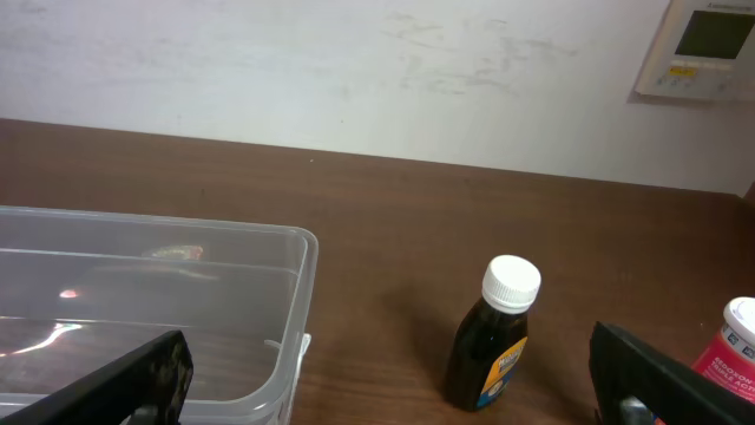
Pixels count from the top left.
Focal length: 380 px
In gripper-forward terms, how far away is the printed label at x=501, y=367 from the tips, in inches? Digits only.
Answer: 4
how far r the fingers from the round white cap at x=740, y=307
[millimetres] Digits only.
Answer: 177
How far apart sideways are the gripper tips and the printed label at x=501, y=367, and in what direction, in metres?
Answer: 0.08 right
